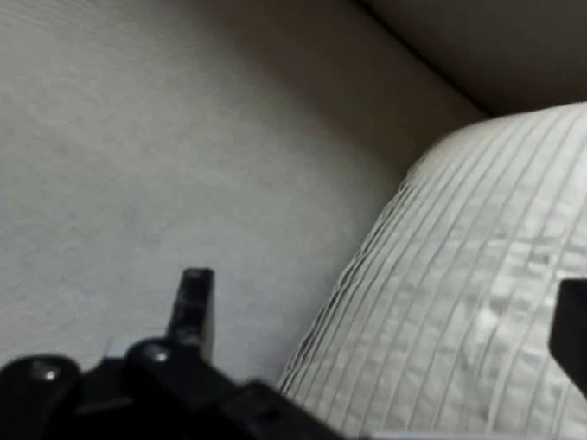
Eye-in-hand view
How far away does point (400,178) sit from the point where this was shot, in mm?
Looks like 548 mm.
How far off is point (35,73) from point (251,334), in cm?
Straight line: 26.8 cm.
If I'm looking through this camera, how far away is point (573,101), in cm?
It's 50.6 cm away.
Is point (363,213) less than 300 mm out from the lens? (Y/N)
N
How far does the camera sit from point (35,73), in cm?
Somewhere near 49.6 cm.
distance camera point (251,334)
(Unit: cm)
The depth is 47.6 cm.
